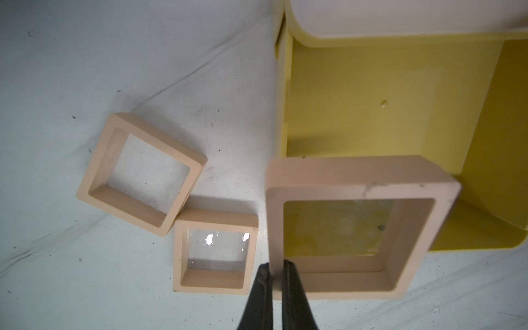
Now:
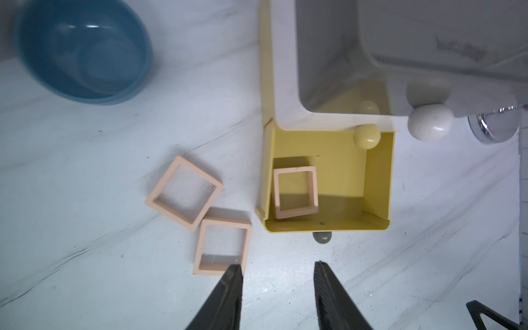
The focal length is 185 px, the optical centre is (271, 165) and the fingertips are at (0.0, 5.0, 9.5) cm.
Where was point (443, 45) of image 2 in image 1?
out of view
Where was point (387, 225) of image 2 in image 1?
[520, 238]
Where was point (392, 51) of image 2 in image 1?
out of view
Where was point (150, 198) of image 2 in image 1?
[83, 188]
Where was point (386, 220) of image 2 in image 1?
[519, 230]
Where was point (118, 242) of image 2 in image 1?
[70, 243]
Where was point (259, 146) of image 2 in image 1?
[267, 88]
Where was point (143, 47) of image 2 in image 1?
out of view
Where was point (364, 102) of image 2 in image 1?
out of view
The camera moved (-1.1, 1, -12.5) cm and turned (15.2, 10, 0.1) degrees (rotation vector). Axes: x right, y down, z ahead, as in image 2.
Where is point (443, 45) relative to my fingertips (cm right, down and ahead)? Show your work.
In image 1: out of view, so can't triangulate
Depth by eye: about 8.9 cm
Right of the camera: about 8.3 cm
Down from the camera: about -5.5 cm
Offset = (right, down, depth) - fingertips = (8.3, -5.5, 8.9) - (0.0, 5.0, 9.5) = (8.3, -10.5, -0.6) cm
Is that point where the fingertips would close? no
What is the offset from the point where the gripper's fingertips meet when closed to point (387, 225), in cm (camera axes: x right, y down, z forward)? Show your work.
In image 1: (520, 238)
Lens distortion: small
With the camera's turn undone = (520, 238) rotated by (-15.2, -10, -0.1) degrees = (471, 280)
Disparity in x = 471 - 387 = 84 px
Pixels from centre = 471 - 271 = 200 px
Depth = (focal length * move right - pixels from centre * move ahead) / disparity = (185 * (-1.1) - 200 * (-12.5)) / 84 = (-203.5 - (-2500)) / 84 = 2296.5 / 84 = 27.3 cm
Right of the camera: about 17.0 cm
Down from the camera: about 8.2 cm
Offset = (right, down, depth) - fingertips = (17.0, 8.2, 27.3) - (0.0, 5.0, 9.5) = (17.0, 3.2, 17.8) cm
Is that point where the fingertips would close? no
